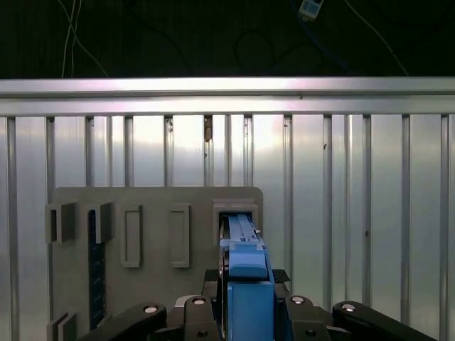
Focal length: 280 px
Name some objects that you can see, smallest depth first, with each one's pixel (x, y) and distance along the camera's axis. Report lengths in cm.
1. dark blue strip: [97, 251]; 25.6 cm
2. gray plastic holder board: [114, 250]; 27.1 cm

